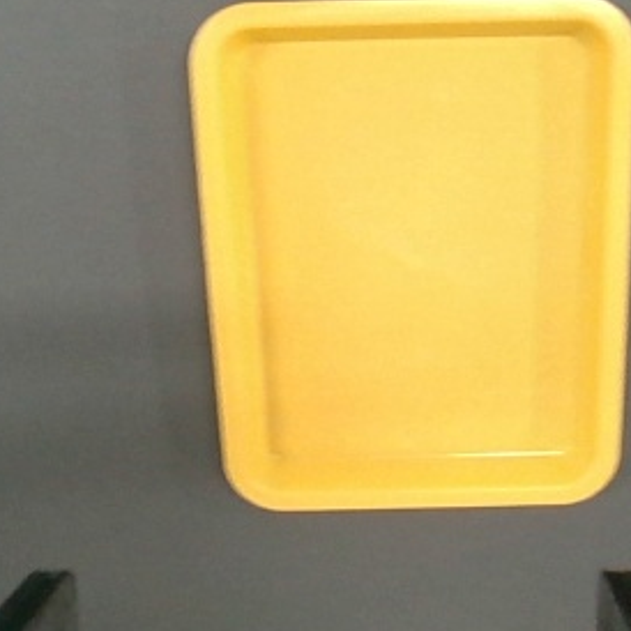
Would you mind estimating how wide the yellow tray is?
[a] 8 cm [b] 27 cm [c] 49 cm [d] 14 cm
[b] 27 cm
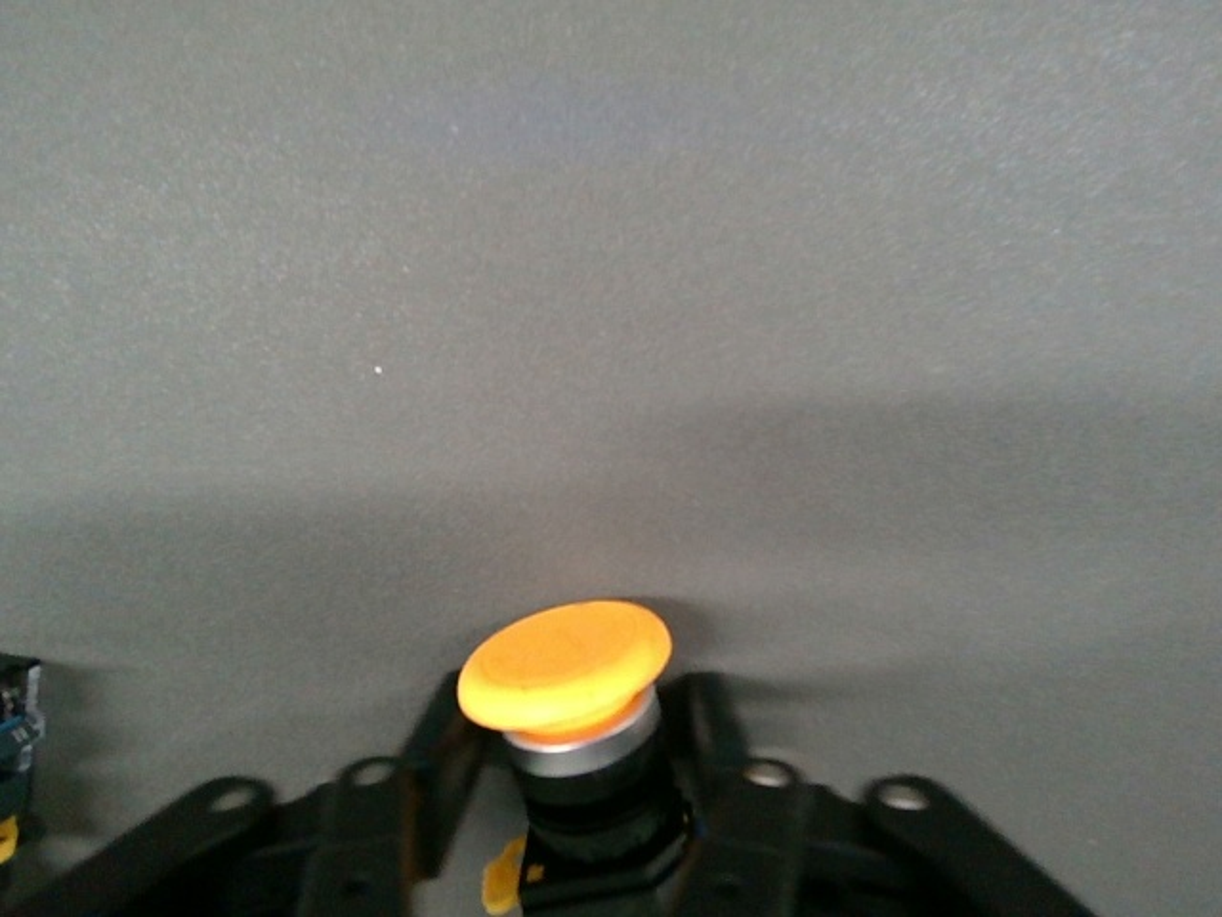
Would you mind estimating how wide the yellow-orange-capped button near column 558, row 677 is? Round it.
4 cm
